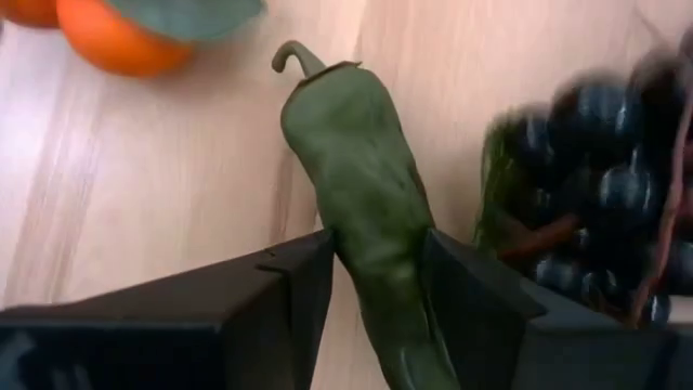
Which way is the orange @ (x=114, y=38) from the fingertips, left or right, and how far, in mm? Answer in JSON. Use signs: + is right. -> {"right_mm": -77}
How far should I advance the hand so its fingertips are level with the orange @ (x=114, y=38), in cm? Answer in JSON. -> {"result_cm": 1.3}
